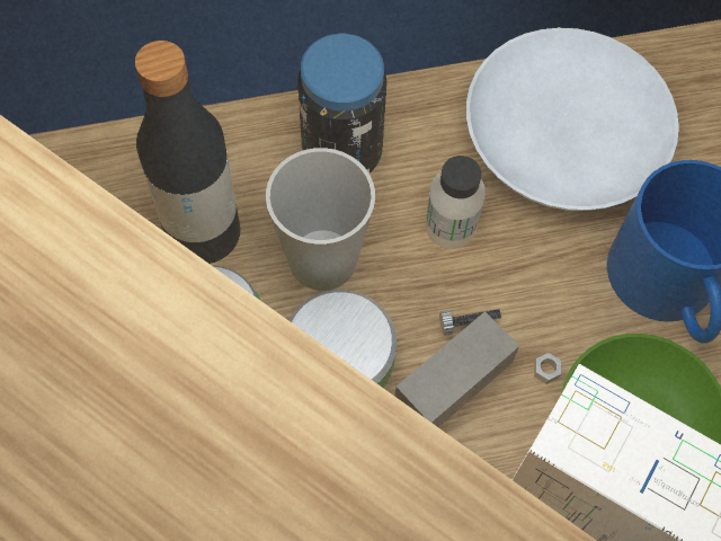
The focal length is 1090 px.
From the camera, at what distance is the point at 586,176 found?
35.63 inches

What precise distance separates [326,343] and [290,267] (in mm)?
80

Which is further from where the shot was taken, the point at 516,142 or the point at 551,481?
the point at 516,142

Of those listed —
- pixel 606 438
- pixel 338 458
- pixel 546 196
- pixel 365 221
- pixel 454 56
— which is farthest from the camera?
pixel 454 56

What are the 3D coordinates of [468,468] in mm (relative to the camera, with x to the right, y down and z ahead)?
(30, 55, 303)

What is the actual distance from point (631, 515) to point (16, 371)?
12.15 inches

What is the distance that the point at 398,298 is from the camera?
0.860m

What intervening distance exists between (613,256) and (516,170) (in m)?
0.111

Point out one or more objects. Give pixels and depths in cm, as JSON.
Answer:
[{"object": "bolt", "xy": [461, 320], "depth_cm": 84.0}, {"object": "jar", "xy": [343, 97], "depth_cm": 79.4}, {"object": "cup", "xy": [321, 211], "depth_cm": 85.6}, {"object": "block", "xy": [459, 371], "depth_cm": 79.6}]

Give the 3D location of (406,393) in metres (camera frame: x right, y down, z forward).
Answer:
(0.033, 0.089, 0.788)

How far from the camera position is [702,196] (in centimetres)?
83.7

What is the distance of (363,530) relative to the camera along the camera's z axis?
295 millimetres

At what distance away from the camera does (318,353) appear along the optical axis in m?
0.316

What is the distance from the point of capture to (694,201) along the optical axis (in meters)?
0.847

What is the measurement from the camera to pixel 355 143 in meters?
0.844

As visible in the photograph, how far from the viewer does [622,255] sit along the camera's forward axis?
828 millimetres

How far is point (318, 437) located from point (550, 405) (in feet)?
1.789

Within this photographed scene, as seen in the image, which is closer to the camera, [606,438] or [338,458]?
[338,458]
